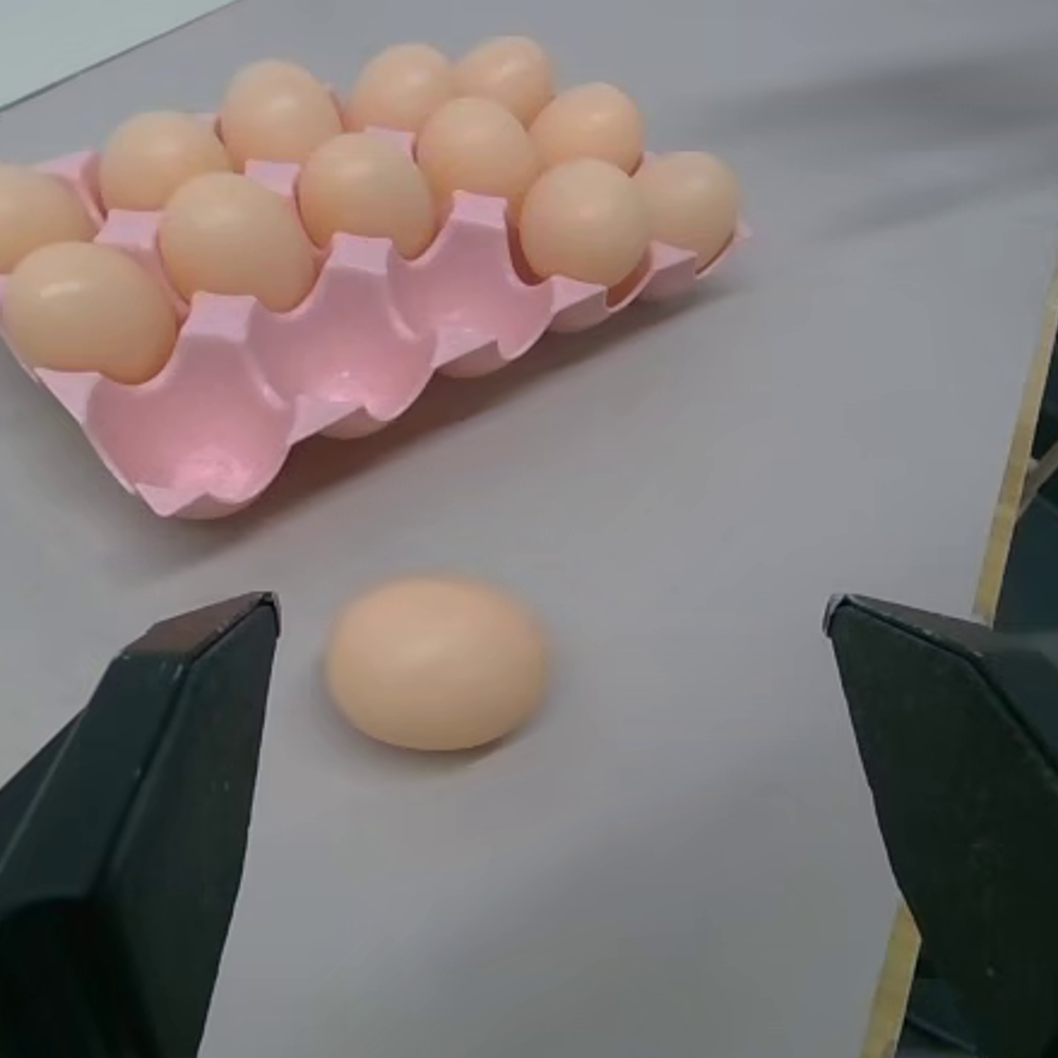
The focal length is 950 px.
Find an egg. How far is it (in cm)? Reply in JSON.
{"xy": [434, 660], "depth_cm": 19.3}
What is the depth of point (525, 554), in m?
0.250
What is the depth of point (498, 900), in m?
0.194
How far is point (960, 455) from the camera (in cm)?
30.6
